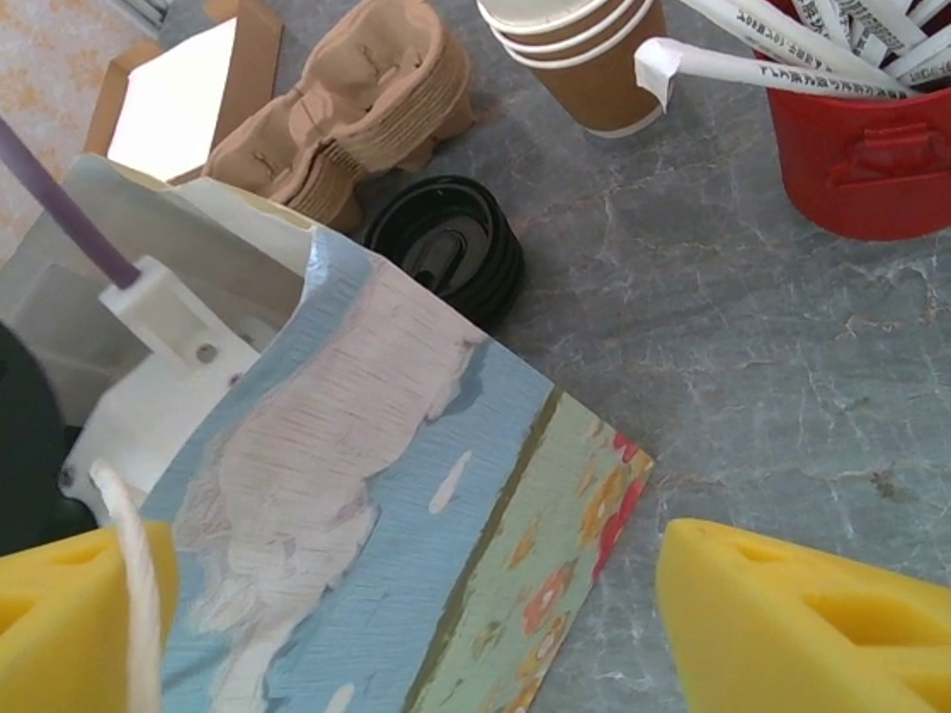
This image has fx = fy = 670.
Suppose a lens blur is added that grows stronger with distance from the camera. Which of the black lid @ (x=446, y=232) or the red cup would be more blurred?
The black lid
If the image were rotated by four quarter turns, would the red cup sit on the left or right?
Right
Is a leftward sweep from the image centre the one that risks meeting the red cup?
No
